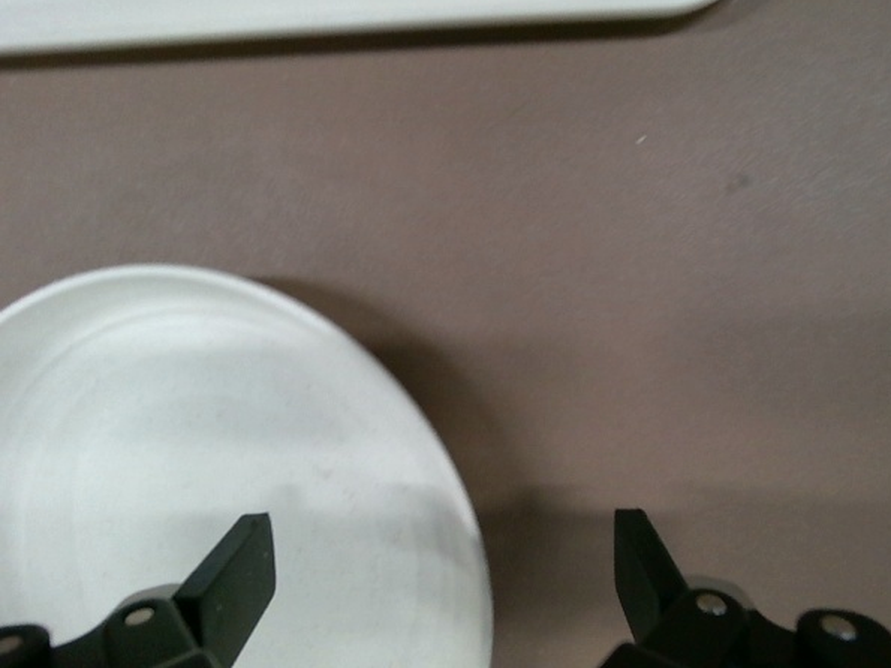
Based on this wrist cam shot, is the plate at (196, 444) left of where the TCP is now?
Yes

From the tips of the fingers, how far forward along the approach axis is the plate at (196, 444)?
About 2.8 cm, forward only.

